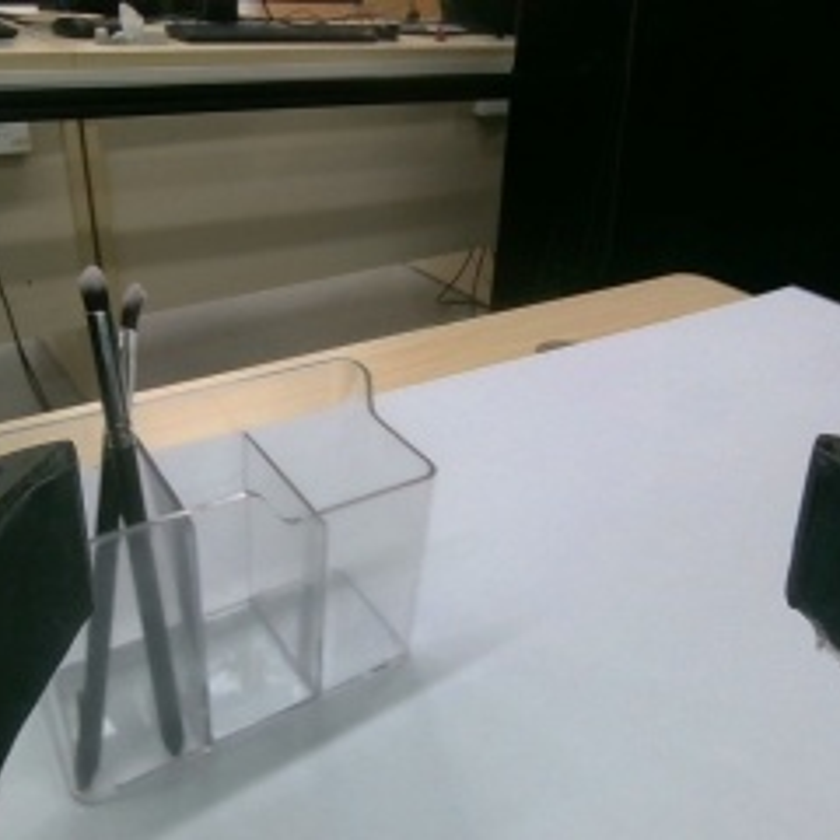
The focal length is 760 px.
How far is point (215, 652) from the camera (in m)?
0.230
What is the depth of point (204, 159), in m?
1.503
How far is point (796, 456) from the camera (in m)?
0.431
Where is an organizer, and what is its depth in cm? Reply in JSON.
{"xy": [278, 544], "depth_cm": 22.2}
